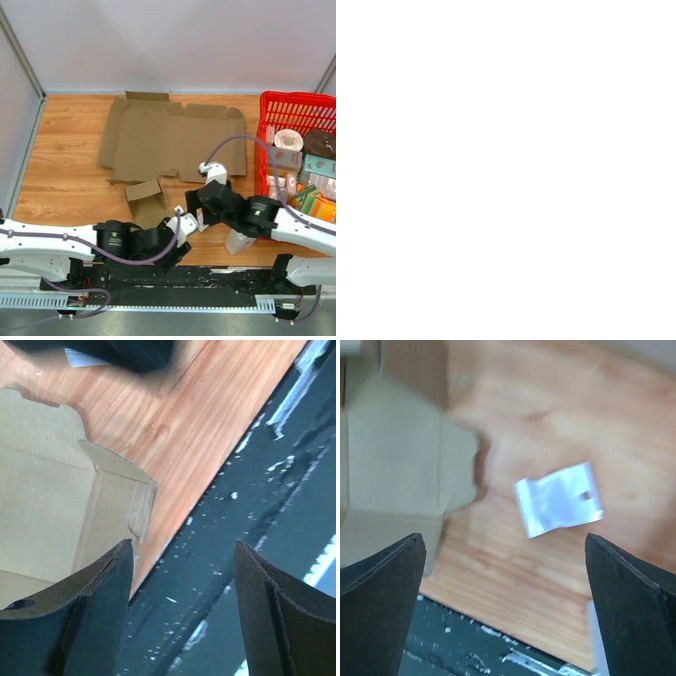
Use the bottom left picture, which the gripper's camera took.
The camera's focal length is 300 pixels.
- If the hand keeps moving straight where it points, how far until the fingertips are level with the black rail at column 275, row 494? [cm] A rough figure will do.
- 9cm
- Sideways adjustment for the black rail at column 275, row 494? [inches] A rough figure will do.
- Right 3in
